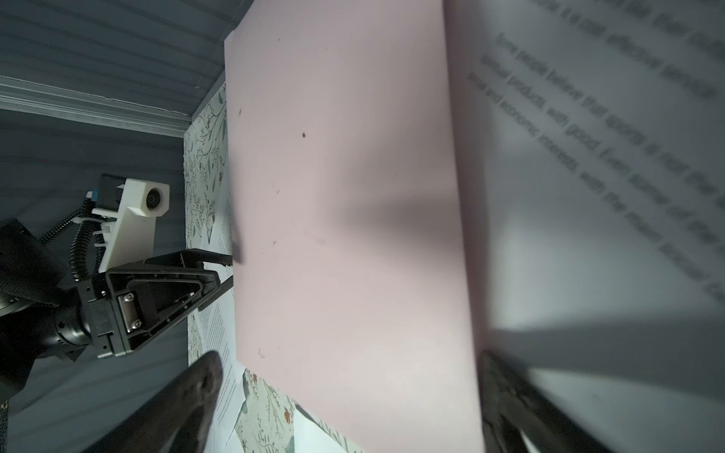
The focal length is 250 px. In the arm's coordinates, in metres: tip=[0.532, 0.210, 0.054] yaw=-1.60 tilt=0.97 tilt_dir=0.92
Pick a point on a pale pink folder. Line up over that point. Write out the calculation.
Pale pink folder: at (353, 313)
Where the gripper would land: (400, 341)
Error right in the image: about -0.028 m
Error up in the image: about 0.006 m
Image right, in the arm's axes = (cos(yaw), sin(yaw)) = (cos(-1.60), sin(-1.60)) = (-0.029, -1.000)
Image up, in the arm's axes = (-sin(yaw), cos(yaw)) = (1.000, -0.029)
Move = error right * image right + error up * image up = -0.028 * (-0.029, -1.000) + 0.006 * (1.000, -0.029) = (0.007, 0.028) m
Goal = tip + move = (0.532, 0.210) + (0.007, 0.028) = (0.539, 0.238) m
Distance to move = sqrt(0.007^2 + 0.028^2) = 0.029 m
Lined up already (within 0.02 m)? 0.029 >= 0.02, so no
